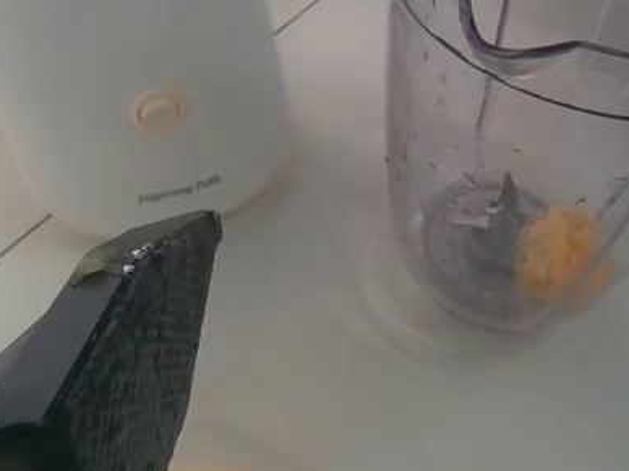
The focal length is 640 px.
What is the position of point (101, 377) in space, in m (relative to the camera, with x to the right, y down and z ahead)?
(-0.020, 0.013, 0.064)

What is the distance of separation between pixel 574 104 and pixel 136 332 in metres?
0.111

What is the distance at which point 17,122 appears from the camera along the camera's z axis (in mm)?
273

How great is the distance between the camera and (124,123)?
26.2 cm

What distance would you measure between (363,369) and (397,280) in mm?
47

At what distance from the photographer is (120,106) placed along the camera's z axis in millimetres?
256

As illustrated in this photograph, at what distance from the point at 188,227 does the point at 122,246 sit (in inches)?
0.46

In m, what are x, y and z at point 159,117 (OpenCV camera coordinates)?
(-0.062, -0.048, 0.264)

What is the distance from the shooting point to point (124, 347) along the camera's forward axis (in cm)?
6.8

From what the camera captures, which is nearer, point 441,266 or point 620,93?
point 620,93

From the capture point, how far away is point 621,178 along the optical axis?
0.533 feet

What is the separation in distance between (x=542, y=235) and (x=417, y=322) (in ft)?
0.312

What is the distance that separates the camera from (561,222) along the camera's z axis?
0.197m

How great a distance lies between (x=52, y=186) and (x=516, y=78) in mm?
222

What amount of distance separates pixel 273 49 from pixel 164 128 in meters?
0.062

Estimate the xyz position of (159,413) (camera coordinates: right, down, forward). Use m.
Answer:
(-0.018, 0.021, 0.078)

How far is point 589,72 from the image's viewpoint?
0.425ft

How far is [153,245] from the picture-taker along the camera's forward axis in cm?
8.0

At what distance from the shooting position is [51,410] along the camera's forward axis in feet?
0.192
